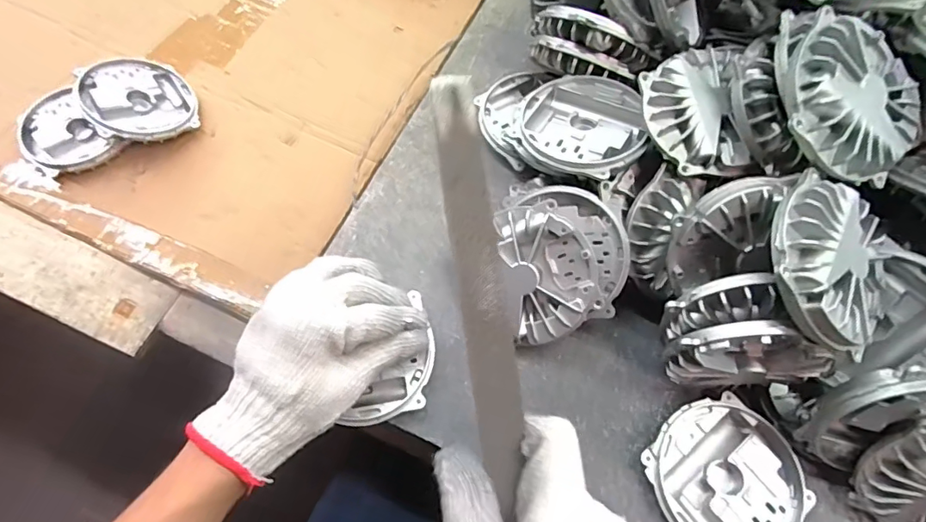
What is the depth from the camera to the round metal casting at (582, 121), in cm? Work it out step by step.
Edge pixels: (517, 131), (648, 132)
Physical size across the line of sight ≈ 11.2 cm
Size in pixels = √((648 - 517)² + (132 - 131)²) = 131 px
Focal length ≈ 510 px
Distance = focal length × physical size / size in pixels = 510 × 11.2 / 131 = 43.6 cm
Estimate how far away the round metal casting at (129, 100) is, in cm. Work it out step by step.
Edge pixels: (76, 98), (198, 99)
Physical size across the line of sight ≈ 13.2 cm
Size in pixels = √((198 - 76)² + (99 - 98)²) = 122 px
Distance = focal length × physical size / size in pixels = 510 × 13.2 / 122 = 55.2 cm
